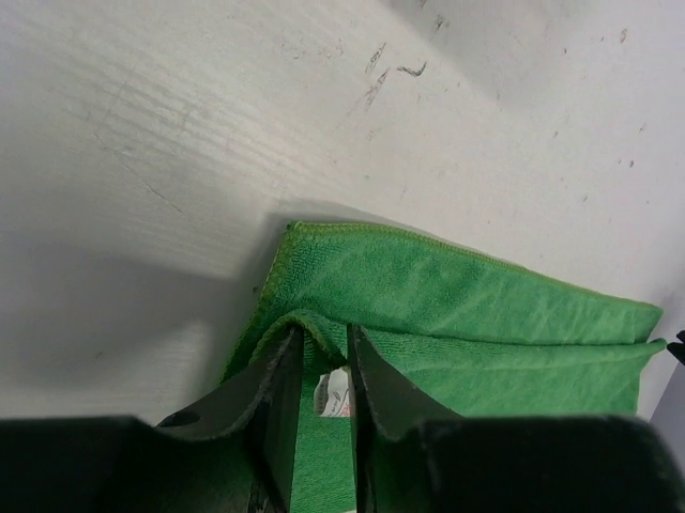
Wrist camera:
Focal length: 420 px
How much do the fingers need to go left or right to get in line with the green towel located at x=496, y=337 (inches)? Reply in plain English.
The lateral move that lines the hand up with the green towel located at x=496, y=337 is 4.2in to the right.
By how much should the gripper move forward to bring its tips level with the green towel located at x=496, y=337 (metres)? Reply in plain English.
The gripper's remaining advance to be level with the green towel located at x=496, y=337 is 0.067m.
